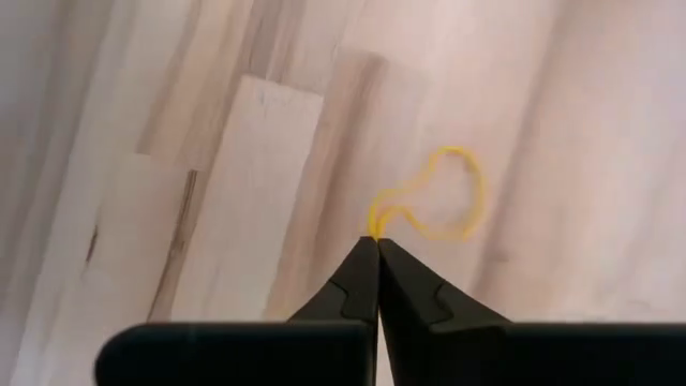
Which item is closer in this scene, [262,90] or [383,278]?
[383,278]

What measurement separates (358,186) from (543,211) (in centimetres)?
8.9

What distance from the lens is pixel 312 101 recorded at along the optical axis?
6.49 inches

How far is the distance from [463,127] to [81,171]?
18.6 centimetres

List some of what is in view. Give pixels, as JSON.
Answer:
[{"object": "yellow rubber band", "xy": [435, 198]}]

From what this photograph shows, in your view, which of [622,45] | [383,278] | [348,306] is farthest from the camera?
[622,45]

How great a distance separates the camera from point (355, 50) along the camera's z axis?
164 millimetres

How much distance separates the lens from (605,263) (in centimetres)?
16.3

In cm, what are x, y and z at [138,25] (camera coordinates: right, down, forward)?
(-10.0, -8.3, 16.6)

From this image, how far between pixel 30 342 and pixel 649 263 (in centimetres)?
30.3

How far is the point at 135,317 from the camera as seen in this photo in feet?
0.555

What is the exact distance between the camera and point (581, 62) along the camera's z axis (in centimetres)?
16.1

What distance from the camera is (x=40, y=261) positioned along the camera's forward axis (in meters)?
0.170

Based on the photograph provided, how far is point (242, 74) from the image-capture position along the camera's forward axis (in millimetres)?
165

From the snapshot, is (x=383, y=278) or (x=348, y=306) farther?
(x=383, y=278)

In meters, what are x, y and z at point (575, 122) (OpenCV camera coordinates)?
(0.108, -0.035, 0.162)

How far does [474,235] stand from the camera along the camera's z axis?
16.4cm

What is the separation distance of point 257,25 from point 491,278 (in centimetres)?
16.4
